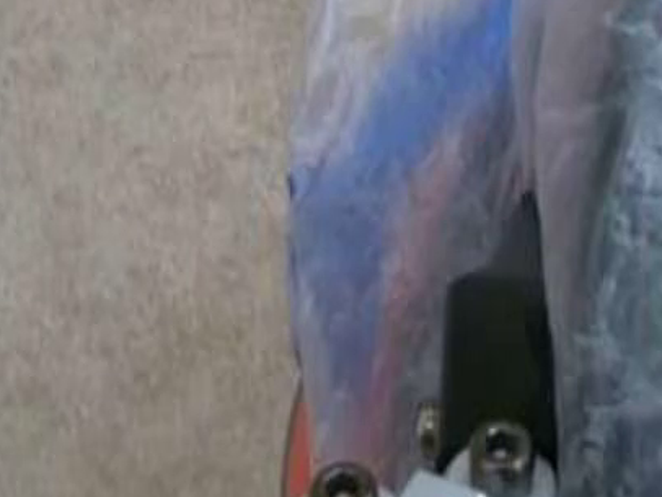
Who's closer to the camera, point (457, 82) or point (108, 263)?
Point (457, 82)
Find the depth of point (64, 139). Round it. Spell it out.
Twenty-two inches
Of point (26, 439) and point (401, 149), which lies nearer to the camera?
Point (401, 149)
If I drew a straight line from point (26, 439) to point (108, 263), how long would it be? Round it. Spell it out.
Four inches
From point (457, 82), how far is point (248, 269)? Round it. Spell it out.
Seventeen inches
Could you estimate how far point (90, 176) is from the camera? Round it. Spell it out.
Twenty-two inches
